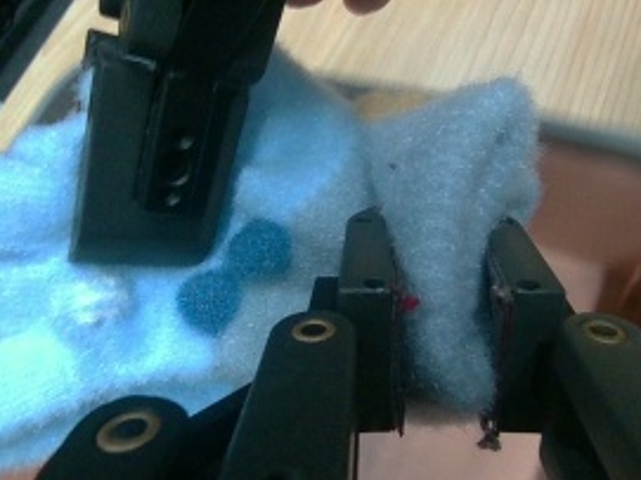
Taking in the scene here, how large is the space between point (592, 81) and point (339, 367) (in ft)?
0.76

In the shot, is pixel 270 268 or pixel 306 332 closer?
pixel 306 332

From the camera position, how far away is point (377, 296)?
0.247 feet

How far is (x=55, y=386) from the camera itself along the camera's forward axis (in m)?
0.11

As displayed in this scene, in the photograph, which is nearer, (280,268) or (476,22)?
(280,268)

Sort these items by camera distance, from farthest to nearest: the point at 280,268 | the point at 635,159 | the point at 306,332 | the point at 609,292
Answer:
1. the point at 609,292
2. the point at 635,159
3. the point at 280,268
4. the point at 306,332

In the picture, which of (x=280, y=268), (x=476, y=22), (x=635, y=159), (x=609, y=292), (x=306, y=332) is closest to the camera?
(x=306, y=332)

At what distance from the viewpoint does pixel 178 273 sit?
4.48 inches

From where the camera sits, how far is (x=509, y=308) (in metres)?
0.07

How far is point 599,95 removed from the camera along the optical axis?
0.23 metres

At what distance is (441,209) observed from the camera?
0.09 metres

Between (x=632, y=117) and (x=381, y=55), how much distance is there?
0.451 feet

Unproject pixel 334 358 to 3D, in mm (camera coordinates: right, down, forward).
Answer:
(2, 15, 65)

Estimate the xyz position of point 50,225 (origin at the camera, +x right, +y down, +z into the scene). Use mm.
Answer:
(-52, -3, 106)

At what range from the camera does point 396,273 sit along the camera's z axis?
0.09 meters

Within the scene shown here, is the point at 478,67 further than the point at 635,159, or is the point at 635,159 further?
the point at 478,67

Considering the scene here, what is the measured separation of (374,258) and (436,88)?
20.8 centimetres

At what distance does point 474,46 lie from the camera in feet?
0.88

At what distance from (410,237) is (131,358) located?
0.07 m

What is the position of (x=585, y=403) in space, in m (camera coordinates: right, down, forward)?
(0.033, 0.020, 0.060)

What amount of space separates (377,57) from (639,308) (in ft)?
0.63

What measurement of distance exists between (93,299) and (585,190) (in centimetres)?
14.4

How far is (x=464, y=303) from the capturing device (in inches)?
3.31
